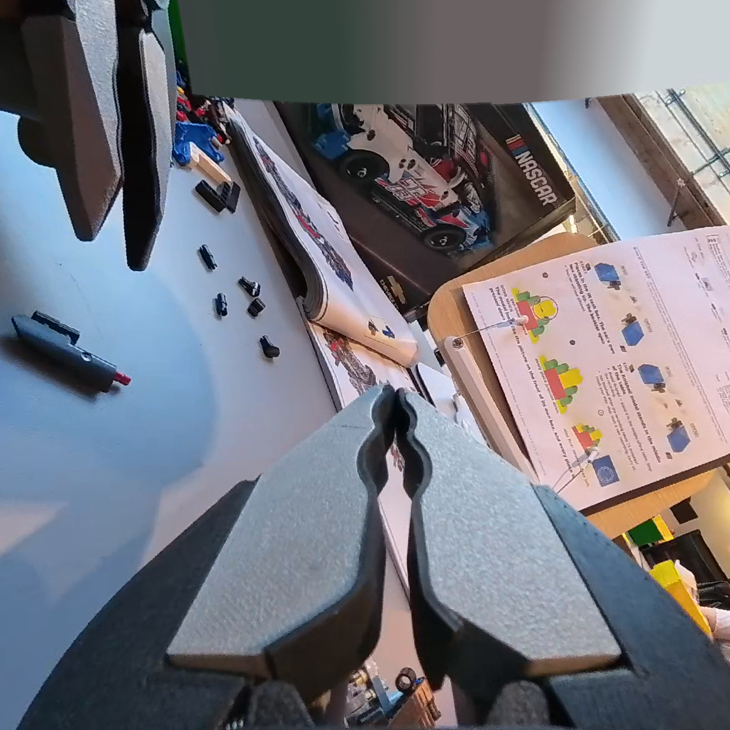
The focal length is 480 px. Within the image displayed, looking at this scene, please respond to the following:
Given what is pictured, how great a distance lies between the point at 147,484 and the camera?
0.20m

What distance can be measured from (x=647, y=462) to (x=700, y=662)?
20.89 inches

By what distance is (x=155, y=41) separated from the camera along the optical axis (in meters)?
0.24

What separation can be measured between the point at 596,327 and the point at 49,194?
0.52m

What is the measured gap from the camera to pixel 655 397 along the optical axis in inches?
20.86

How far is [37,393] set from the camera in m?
0.18

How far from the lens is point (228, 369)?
11.43 inches

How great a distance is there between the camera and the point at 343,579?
0.232 feet

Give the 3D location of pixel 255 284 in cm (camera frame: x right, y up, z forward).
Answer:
(-7.8, 5.4, 36.7)

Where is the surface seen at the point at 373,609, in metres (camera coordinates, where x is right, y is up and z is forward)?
(0.001, -0.041, 0.075)

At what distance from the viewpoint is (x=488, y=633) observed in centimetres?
6.1

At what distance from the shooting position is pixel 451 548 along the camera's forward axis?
0.08 metres

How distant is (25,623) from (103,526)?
4.0 cm

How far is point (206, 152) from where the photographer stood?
434 mm

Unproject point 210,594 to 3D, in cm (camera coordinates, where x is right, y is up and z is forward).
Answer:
(-2.3, -3.5, 7.0)
